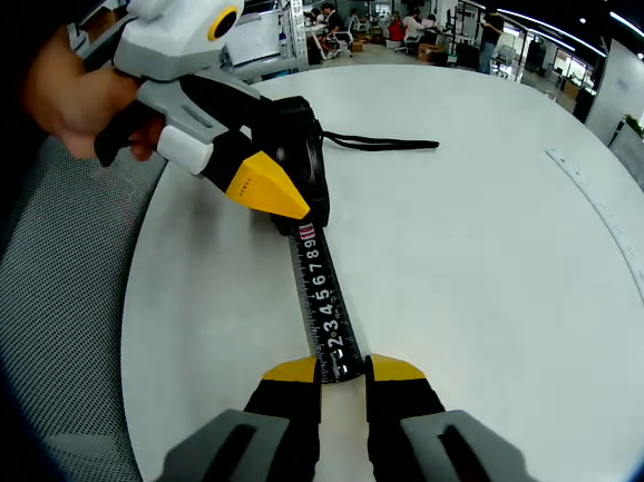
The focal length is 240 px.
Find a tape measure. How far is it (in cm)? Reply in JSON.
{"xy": [328, 326], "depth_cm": 12.1}
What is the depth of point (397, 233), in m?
0.17
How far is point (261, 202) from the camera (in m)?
0.12
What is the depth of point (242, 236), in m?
0.18
